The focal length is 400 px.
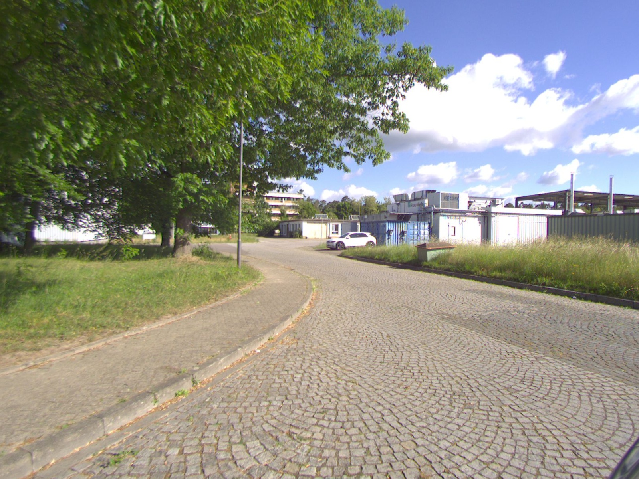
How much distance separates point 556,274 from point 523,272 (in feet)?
4.06

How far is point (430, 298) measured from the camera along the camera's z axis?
29.7ft

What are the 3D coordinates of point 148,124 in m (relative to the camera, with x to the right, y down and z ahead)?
(-2.21, -1.44, 5.23)

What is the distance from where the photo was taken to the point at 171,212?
18.5 metres

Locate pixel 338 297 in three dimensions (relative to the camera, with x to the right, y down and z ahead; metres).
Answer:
(0.48, 1.34, 9.52)

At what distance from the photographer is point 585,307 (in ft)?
26.8

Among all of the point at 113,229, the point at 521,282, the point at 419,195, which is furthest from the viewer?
the point at 419,195

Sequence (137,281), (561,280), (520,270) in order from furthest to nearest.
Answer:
1. (520,270)
2. (561,280)
3. (137,281)

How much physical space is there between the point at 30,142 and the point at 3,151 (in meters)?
0.66

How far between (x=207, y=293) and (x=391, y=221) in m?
30.1

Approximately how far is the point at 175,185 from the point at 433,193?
30.3m

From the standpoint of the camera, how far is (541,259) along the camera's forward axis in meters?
13.1

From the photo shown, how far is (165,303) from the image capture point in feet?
22.6

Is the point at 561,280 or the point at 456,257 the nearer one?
the point at 561,280

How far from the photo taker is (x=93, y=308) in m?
6.15

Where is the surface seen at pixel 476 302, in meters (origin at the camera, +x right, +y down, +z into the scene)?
(3.39, 1.31, 8.42)

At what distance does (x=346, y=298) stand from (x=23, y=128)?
7.06m

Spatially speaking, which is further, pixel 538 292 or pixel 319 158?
pixel 319 158

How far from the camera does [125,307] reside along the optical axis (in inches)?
253

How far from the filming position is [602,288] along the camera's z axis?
1022 cm

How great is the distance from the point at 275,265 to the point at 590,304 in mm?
12119

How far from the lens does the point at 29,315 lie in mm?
5287

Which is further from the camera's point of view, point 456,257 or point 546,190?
point 546,190
